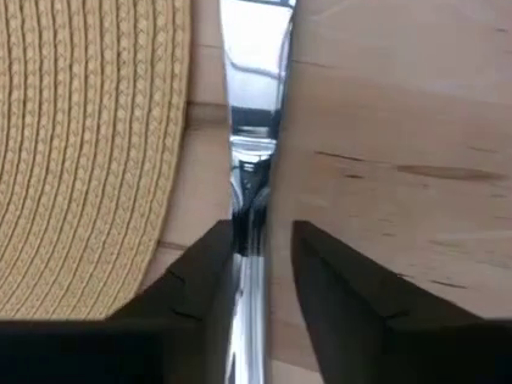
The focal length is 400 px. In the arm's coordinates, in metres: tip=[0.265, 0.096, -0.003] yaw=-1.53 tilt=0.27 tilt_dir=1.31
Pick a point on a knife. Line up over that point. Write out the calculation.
Knife: at (257, 79)
Going straight down, the gripper lands at: (264, 230)
Offset right in the picture ~ -0.003 m
Offset up in the picture ~ 0.042 m
Picture right, in the arm's axes = (cos(yaw), sin(yaw)) = (cos(-1.53), sin(-1.53)) = (0.041, -0.999)
Picture up, in the arm's axes = (-sin(yaw), cos(yaw)) = (0.999, 0.041)
Move = offset right * picture right + offset up * picture up = -0.003 * (0.041, -0.999) + 0.042 * (0.999, 0.041) = (0.042, 0.005) m
Target = tip + move = (0.265, 0.096) + (0.042, 0.005) = (0.307, 0.101) m
Distance to move = sqrt(0.042**2 + 0.005**2) = 0.042 m
Already lined up (within 0.02 m)? 0.042 >= 0.02, so no
